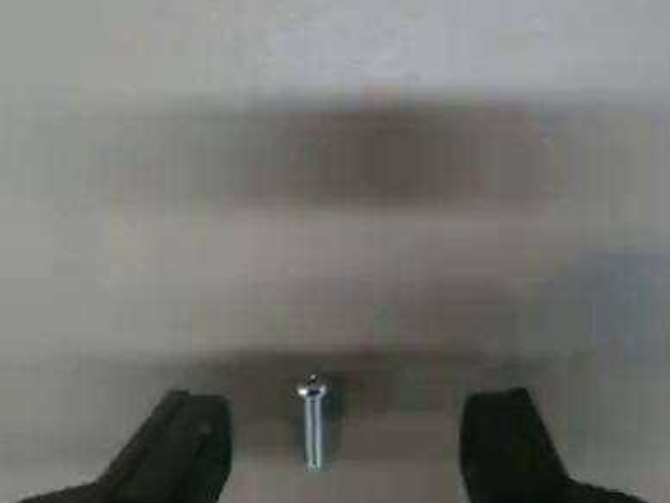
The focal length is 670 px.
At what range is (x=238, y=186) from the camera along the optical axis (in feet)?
0.62

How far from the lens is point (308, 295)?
19.3cm

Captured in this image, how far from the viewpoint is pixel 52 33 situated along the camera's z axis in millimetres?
183

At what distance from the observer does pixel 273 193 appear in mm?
187

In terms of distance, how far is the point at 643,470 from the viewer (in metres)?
0.20

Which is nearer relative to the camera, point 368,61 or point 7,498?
point 368,61

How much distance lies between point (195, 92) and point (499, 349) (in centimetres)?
11.1

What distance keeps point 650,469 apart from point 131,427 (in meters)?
0.15

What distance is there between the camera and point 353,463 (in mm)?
204

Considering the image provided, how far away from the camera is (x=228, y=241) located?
19.2 cm

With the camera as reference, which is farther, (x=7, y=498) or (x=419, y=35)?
(x=7, y=498)

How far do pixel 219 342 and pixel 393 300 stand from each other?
52mm

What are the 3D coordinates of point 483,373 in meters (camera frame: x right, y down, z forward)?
(0.043, 0.035, 0.193)

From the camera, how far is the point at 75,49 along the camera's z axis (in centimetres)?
18.4

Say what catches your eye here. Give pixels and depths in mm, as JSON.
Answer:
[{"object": "silvery-grey metallic screw", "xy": [315, 420], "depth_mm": 199}]

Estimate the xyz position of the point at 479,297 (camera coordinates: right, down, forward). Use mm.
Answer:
(41, 13, 188)

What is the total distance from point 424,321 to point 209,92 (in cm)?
8.7
